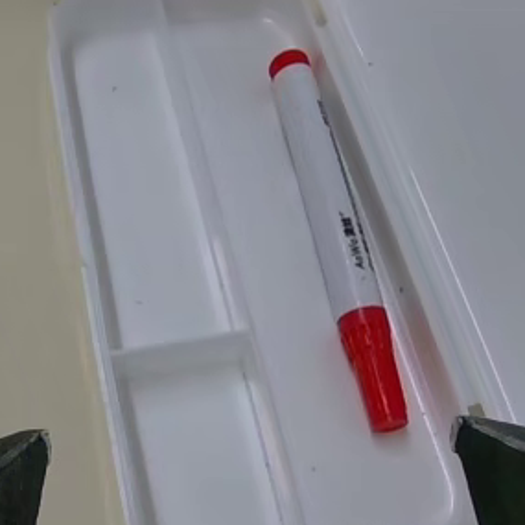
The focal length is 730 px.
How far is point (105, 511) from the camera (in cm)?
18.0
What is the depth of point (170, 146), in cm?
22.6
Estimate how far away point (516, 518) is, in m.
0.085
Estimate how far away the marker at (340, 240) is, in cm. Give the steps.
True size ~ 1.3 cm
Edge pixels: (318, 247), (364, 234)
Apparent size = sqrt((364 - 318)**2 + (247 - 234)**2) = 48 px
Distance from the camera = focal length * true size / apparent size = 730 * 1.3 / 48 = 19.8 cm
